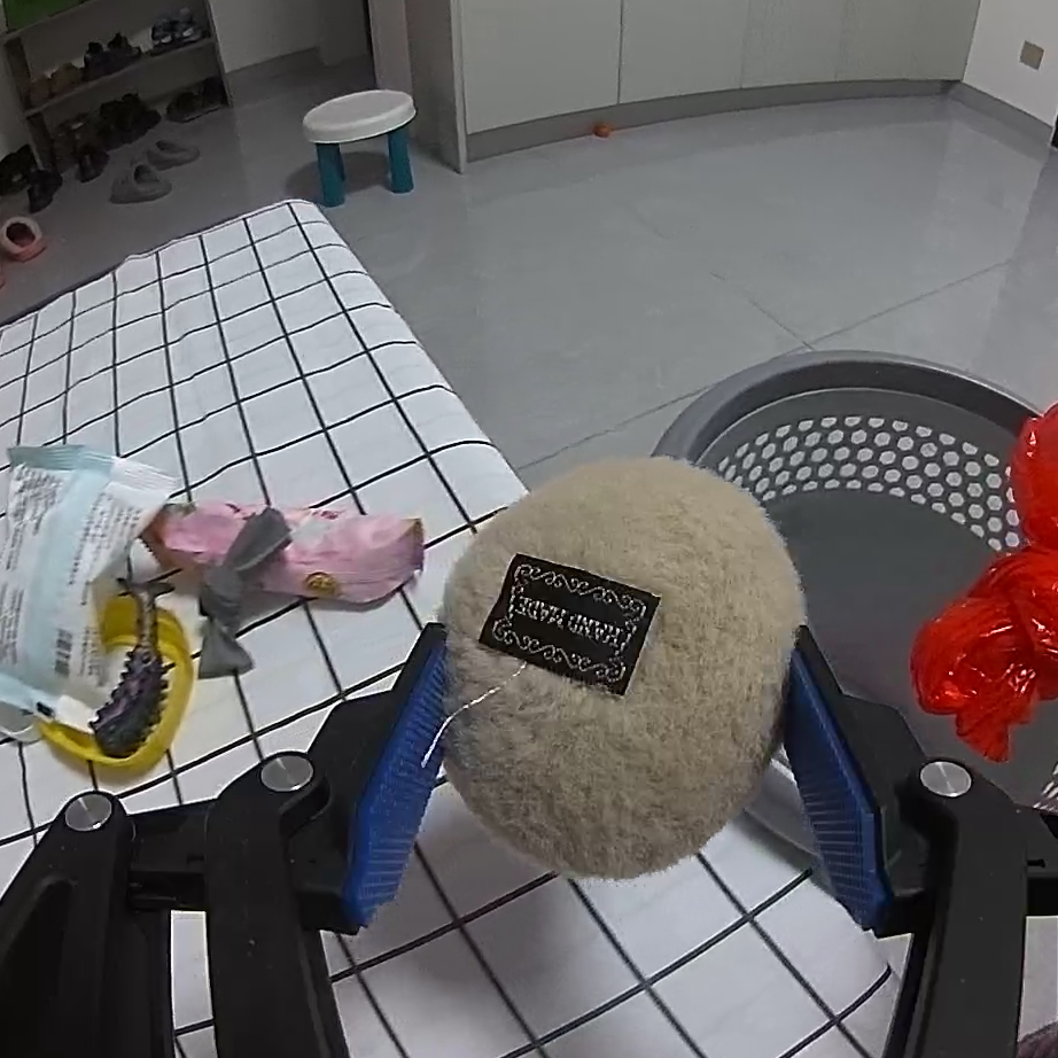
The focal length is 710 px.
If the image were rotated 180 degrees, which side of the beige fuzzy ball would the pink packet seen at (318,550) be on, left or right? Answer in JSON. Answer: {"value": "right"}
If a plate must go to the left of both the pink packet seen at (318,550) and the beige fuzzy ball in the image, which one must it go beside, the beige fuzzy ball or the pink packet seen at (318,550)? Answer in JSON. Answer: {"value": "the pink packet"}
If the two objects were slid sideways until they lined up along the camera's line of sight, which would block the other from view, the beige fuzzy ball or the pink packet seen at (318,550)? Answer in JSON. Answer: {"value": "the beige fuzzy ball"}
